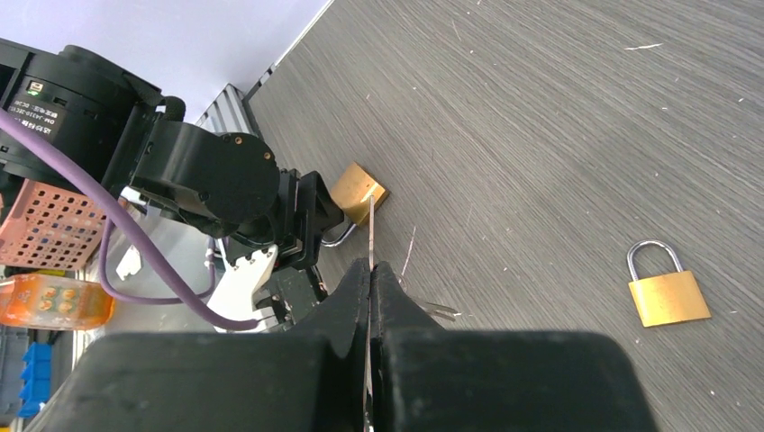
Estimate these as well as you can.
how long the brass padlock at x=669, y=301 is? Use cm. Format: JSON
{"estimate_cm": 5.8}

